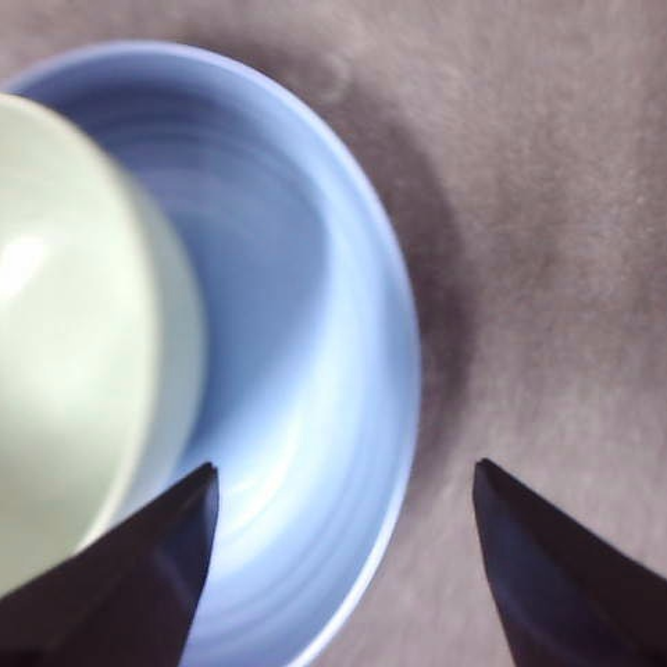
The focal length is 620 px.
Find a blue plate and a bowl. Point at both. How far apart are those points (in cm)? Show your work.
Blue plate: pixel (309, 423), depth ≈ 18.8 cm
Bowl: pixel (49, 336), depth ≈ 22.5 cm
Difference in the image plane ≈ 9.8 cm
Depth difference = 22.5 − 18.8 = 3.7 cm
Distance = √(difference in the image plane² + depth difference²) = √(9.8² + 3.7²) = 10.5 cm
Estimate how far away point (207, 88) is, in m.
0.187
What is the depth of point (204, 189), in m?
0.204
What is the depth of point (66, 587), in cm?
7.9
